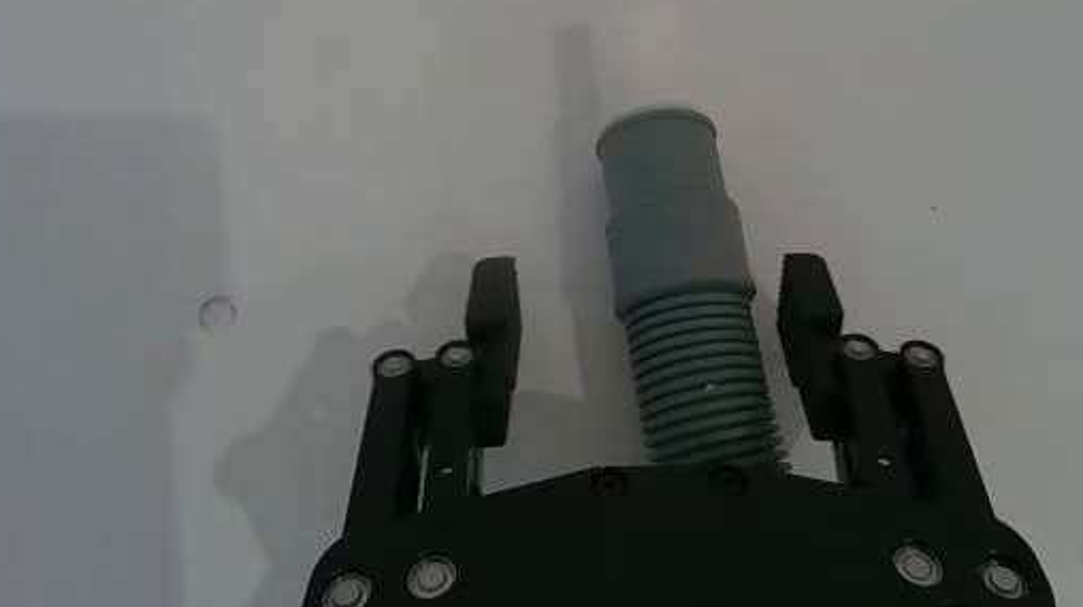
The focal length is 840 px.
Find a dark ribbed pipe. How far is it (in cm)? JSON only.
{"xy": [689, 371], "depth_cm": 15.4}
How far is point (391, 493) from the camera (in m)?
0.121
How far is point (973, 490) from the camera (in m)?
0.118
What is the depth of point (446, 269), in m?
0.179
